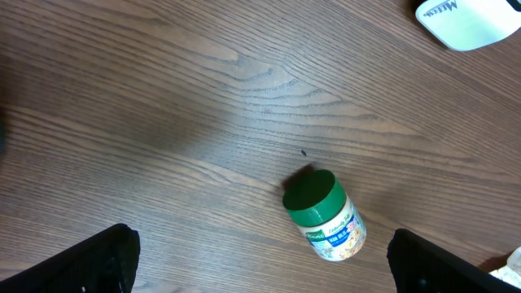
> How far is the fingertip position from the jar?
Approx. 18.0 centimetres
